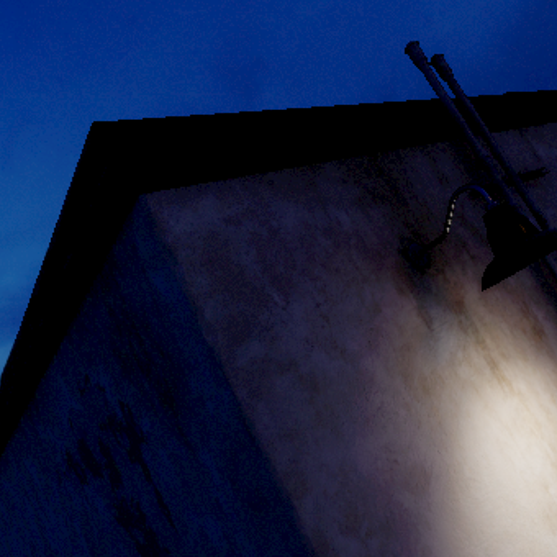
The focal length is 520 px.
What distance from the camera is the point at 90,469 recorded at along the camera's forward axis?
345cm

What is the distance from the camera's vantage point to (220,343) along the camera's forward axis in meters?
1.87

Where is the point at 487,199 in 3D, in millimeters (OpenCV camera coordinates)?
(894, -338, 2104)

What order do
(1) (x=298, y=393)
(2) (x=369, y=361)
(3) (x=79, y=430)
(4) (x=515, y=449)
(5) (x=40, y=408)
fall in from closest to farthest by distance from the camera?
(1) (x=298, y=393) < (2) (x=369, y=361) < (4) (x=515, y=449) < (3) (x=79, y=430) < (5) (x=40, y=408)

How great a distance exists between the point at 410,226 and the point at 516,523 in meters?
1.37

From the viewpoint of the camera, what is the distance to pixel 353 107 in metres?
2.64

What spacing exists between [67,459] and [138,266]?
2220mm

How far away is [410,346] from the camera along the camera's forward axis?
7.36 feet

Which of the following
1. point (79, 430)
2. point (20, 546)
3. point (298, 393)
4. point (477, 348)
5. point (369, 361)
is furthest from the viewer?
point (20, 546)

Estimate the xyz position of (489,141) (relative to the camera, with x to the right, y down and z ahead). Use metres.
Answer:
(1.35, -0.88, 3.13)

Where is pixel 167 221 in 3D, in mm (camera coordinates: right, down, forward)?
(-383, -212, 1973)

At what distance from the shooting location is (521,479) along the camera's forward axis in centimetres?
222

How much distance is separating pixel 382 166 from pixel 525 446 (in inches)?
59.6

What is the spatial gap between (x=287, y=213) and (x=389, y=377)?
799 millimetres

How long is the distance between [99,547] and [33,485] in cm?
150

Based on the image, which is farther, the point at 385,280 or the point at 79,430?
the point at 79,430

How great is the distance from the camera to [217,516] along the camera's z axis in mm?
2191

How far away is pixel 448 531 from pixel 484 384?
0.67 meters

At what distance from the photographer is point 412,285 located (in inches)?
94.7

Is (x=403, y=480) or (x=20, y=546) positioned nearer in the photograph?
(x=403, y=480)

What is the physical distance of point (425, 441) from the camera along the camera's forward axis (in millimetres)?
2073

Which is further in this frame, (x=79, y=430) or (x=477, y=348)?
(x=79, y=430)

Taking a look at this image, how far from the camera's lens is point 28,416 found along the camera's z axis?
4.45m
